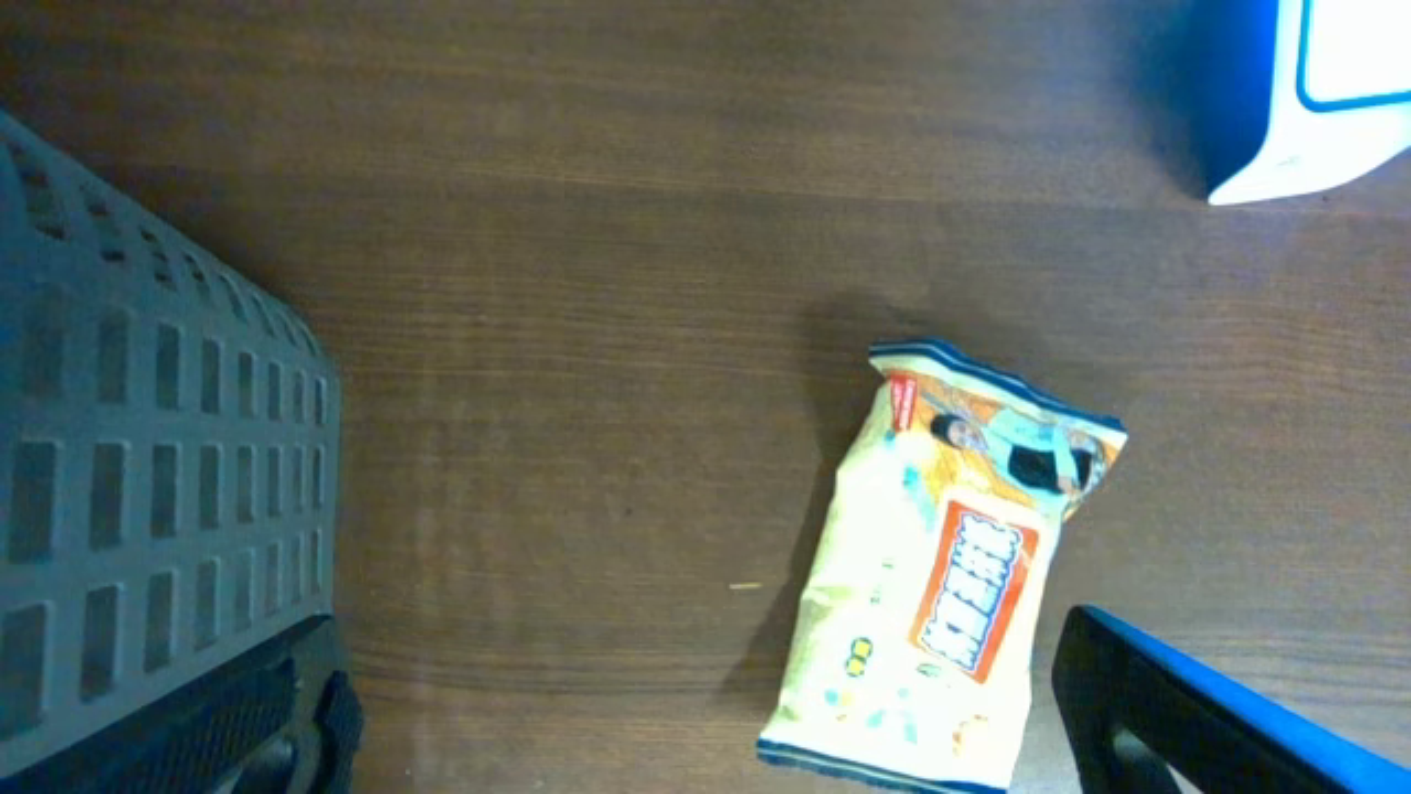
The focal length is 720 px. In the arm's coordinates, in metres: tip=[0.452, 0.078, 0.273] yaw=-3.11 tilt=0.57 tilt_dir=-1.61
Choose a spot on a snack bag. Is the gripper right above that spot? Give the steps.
Snack bag: at (977, 462)
Spot straight below the gripper: (683, 523)
Offset right in the picture ≈ 0.139 m
Offset up in the picture ≈ 0.032 m
Picture right, in the arm's axes = (cos(yaw), sin(yaw)) = (cos(-3.11), sin(-3.11)) = (-1.000, -0.032)
Picture up, in the arm's axes = (-sin(yaw), cos(yaw)) = (0.032, -1.000)
Move = offset right × picture right + offset up × picture up = 0.139 × (-1.000, -0.032) + 0.032 × (0.032, -1.000) = (-0.138, -0.036) m
New position = tip + move = (0.452, 0.078) + (-0.138, -0.036) = (0.314, 0.042) m
Length of the move = √((-0.138)² + (-0.036)²) = 0.143 m
Lined up (within 0.02 m)? 0.143 ≥ 0.02, so no
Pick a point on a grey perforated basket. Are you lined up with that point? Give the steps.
Grey perforated basket: at (168, 378)
Spot straight below the gripper: (683, 523)
Offset right in the picture ≈ -0.149 m
Offset up in the picture ≈ 0.050 m
Picture right, in the arm's axes = (cos(yaw), sin(yaw)) = (cos(-3.11), sin(-3.11)) = (-1.000, -0.032)
Picture up, in the arm's axes = (-sin(yaw), cos(yaw)) = (0.032, -1.000)
Move = offset right × picture right + offset up × picture up = -0.149 × (-1.000, -0.032) + 0.050 × (0.032, -1.000) = (0.151, -0.045) m
New position = tip + move = (0.452, 0.078) + (0.151, -0.045) = (0.603, 0.033) m
Length of the move = √(0.151² + (-0.045)²) = 0.158 m
Lined up (within 0.02 m)? 0.158 ≥ 0.02, so no
